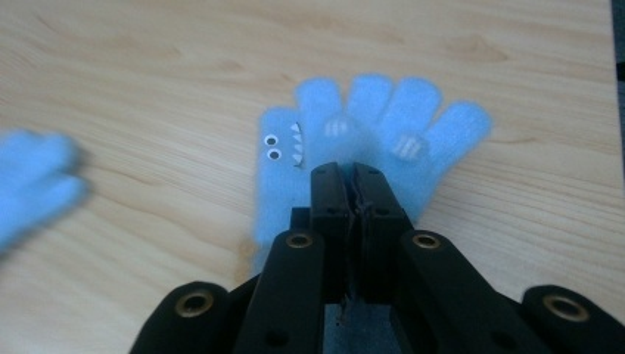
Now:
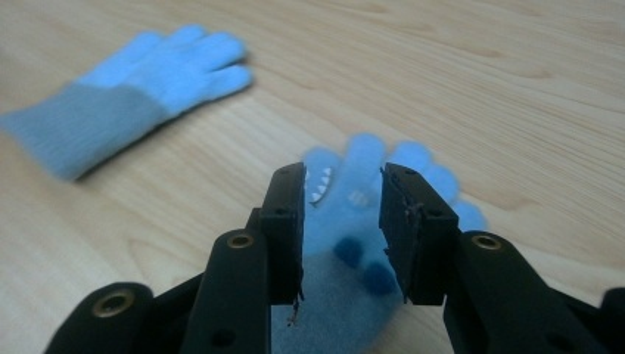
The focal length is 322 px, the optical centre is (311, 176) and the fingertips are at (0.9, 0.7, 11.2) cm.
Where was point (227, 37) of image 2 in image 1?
[54, 138]
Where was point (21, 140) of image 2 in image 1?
out of view
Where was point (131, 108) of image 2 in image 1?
out of view
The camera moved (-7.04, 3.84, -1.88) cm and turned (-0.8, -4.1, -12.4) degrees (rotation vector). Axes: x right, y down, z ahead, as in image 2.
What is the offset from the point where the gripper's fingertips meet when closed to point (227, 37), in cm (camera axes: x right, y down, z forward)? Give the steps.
Same point in image 1: (54, 138)
Lens distortion: small
Corrected for the turn = (54, 138) rotated by (0.8, 4.1, 12.4) degrees = (103, 86)
Shift in x = 103 − 227 = -124 px
Pixels from centre = 103 − 311 = -208 px
Depth = (focal length × move right − pixels from centre × move ahead) ÷ shift = (322 × (-7.04) − (-208) × (-1.88)) ÷ (-124) = (-2266.88 − 391.04) ÷ (-124) = -2657.92 ÷ (-124) = 21.4 cm
Right of the camera = (x − centre x) × depth ÷ focal length = (227 − 311) × 21.4 ÷ 322 = -5.6 cm
Down from the camera = (y − centre y) × depth ÷ focal length = (37 − 176) × 21.4 ÷ 322 = -9.2 cm
From the fingertips = (right, down, depth) − fingertips = (-5.6, -9.2, 21.4) − (0.9, 0.7, 11.2) = (-6.5, -9.9, 10.2) cm
Is that point where the fingertips would close? no
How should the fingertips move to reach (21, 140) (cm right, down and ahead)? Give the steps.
Same point in image 1: out of view, so can't triangulate
Depth by eye ≈ 15.6 cm
Right of the camera ≈ -14.2 cm
Down from the camera ≈ -1.8 cm
From the fingertips = (right, down, depth) − fingertips = (-14.2, -1.8, 15.6) − (0.9, 0.7, 11.2) = (-15.1, -2.5, 4.4) cm
Is that point where the fingertips would close? no
